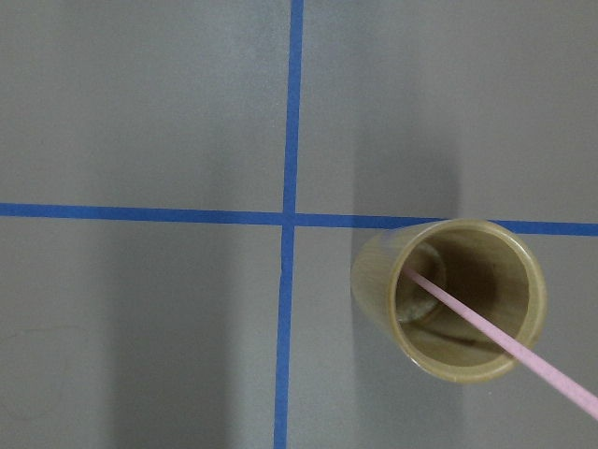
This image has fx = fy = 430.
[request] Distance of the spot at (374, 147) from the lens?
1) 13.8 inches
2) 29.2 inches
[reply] 1) 13.8 inches
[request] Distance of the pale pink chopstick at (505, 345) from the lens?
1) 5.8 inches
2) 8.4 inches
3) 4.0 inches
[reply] 2) 8.4 inches
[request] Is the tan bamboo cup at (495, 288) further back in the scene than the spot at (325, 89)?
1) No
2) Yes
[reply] 1) No
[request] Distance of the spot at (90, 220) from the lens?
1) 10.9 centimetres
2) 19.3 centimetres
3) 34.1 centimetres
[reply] 3) 34.1 centimetres
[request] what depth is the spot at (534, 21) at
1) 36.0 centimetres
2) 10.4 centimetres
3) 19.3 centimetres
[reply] 1) 36.0 centimetres
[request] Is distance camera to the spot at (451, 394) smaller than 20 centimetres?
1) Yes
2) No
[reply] 2) No
